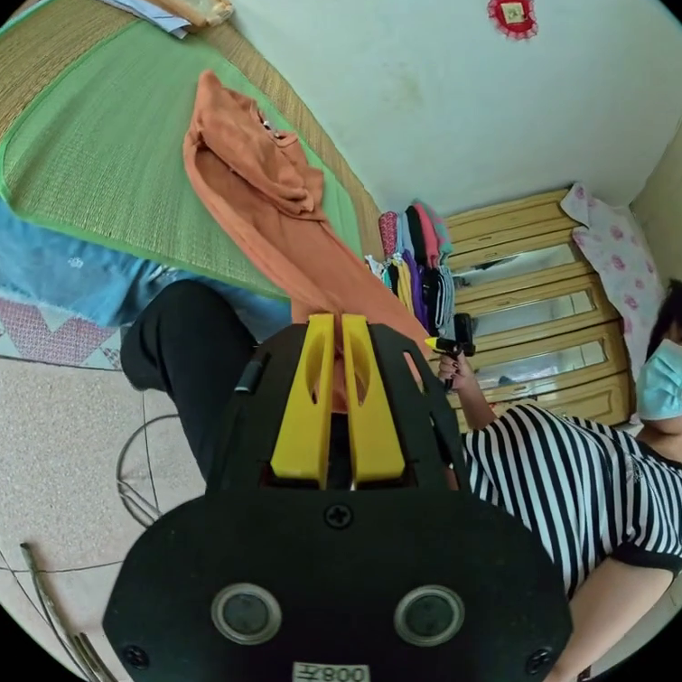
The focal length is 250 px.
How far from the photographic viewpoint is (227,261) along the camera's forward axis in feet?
1.15

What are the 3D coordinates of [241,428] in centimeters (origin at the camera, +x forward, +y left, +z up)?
(7.2, 3.0, -2.7)

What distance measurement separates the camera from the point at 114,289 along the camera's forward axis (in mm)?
268

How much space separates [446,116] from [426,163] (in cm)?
32.4

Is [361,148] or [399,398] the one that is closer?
[399,398]

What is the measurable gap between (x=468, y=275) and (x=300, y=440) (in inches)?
70.73

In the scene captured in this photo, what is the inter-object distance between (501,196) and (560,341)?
1052mm

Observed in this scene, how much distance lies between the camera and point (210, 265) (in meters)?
0.33

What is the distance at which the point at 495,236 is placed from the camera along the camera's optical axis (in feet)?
4.72

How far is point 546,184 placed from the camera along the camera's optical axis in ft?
3.90

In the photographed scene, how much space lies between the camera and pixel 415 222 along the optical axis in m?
1.37

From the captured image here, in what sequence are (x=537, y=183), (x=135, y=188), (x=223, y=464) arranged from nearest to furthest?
1. (x=223, y=464)
2. (x=135, y=188)
3. (x=537, y=183)

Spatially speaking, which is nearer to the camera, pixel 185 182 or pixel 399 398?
pixel 399 398

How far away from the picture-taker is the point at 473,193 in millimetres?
1376

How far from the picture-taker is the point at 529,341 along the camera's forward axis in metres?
1.36

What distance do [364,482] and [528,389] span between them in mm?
1815

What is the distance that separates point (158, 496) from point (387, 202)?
1843 millimetres

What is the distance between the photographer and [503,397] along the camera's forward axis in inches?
58.00

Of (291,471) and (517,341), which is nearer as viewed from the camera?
(291,471)

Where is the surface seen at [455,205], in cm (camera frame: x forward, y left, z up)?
(150.0, -80.4, 93.1)

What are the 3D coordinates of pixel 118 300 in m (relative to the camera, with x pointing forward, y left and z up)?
(0.295, 0.340, 0.057)

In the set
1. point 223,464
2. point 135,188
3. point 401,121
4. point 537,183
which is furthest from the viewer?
point 537,183

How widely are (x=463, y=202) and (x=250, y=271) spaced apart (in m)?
1.71
